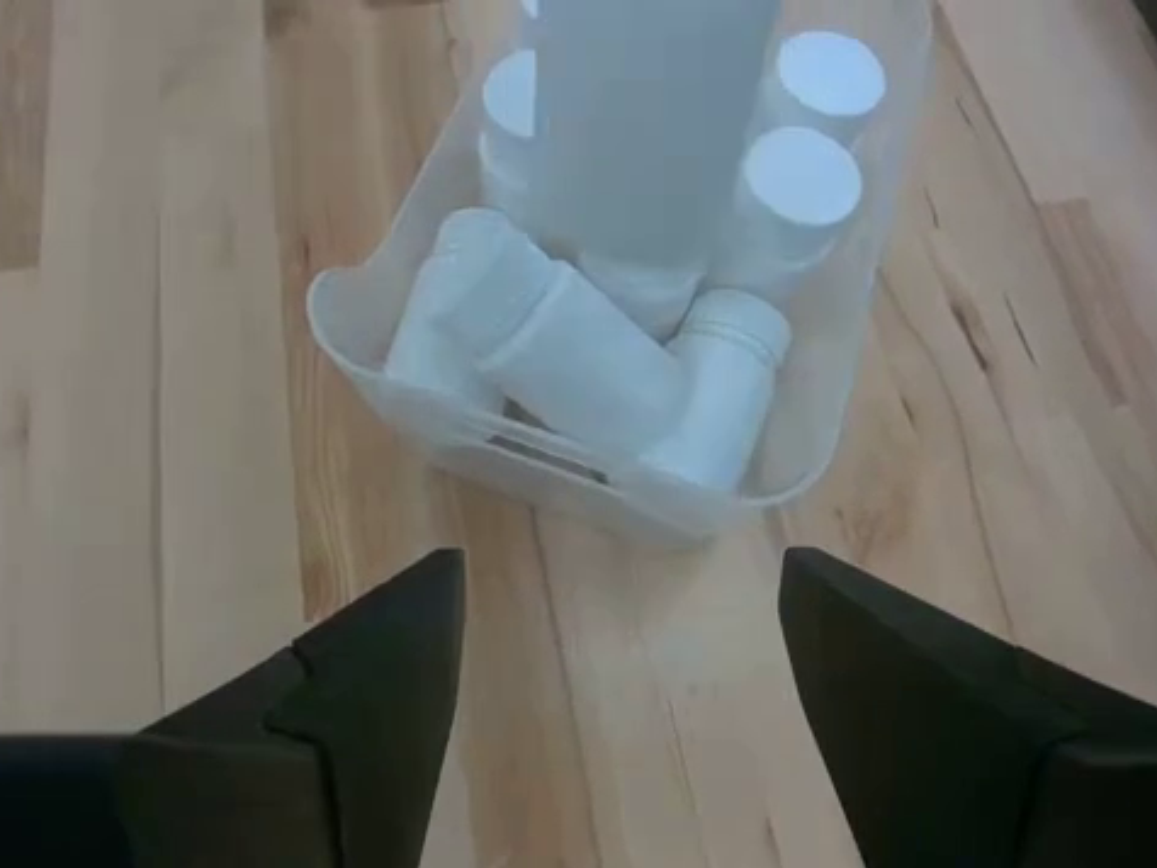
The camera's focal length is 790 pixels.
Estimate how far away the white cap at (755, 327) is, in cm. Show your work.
Actual span ~ 3.4 cm
Endpoints: (693, 305), (791, 341)
Span in the image = sqrt((791 - 693)**2 + (341 - 305)**2) = 104 px
Distance = focal length * actual span / span in the image = 790 * 3.4 / 104 = 25.8 cm
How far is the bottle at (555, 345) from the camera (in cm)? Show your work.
Actual span ~ 7.6 cm
Endpoints: (460, 261), (659, 436)
Span in the image = sqrt((659 - 460)**2 + (436 - 261)**2) = 265 px
Distance = focal length * actual span / span in the image = 790 * 7.6 / 265 = 22.7 cm
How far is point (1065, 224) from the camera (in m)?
0.323
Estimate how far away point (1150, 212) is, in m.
0.327
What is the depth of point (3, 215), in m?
0.297
